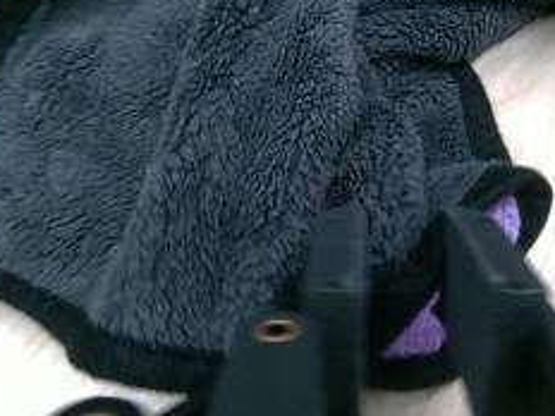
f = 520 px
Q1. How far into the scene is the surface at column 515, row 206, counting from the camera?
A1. 11.5 cm

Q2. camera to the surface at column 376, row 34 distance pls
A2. 16.3 cm

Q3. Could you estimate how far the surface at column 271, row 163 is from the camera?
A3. 10.9 cm

